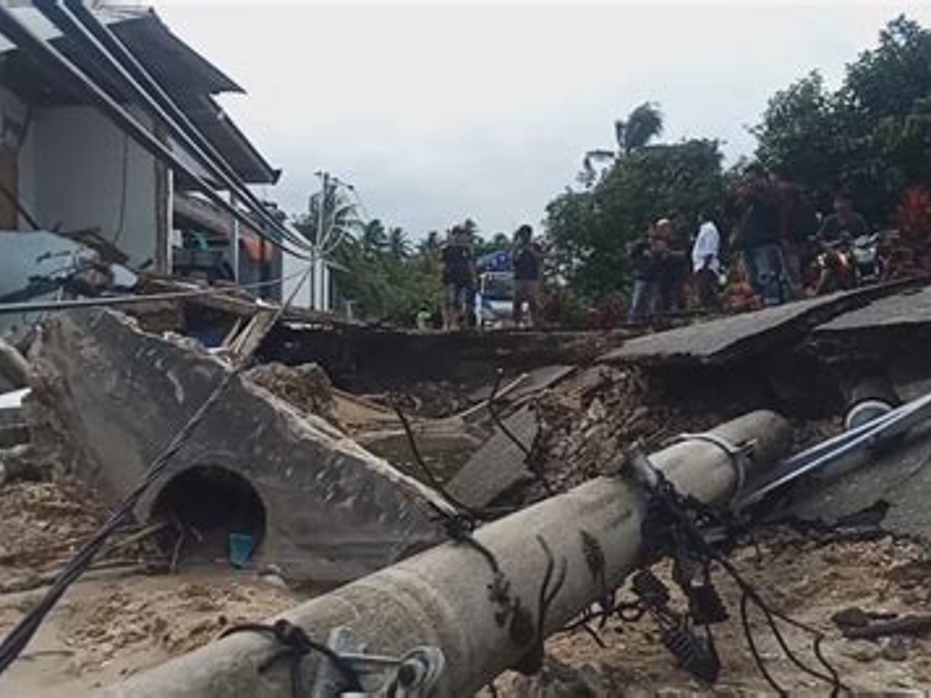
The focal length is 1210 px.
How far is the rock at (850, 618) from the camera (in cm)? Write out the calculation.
Opposite edges: (830, 619), (869, 617)
True size: about 11.6 cm
Apparent size = sqrt((869 - 830)^2 + (619 - 617)^2) = 39 px
Depth = focal length * true size / apparent size = 1210 * 11.6 / 39 = 359.9 cm
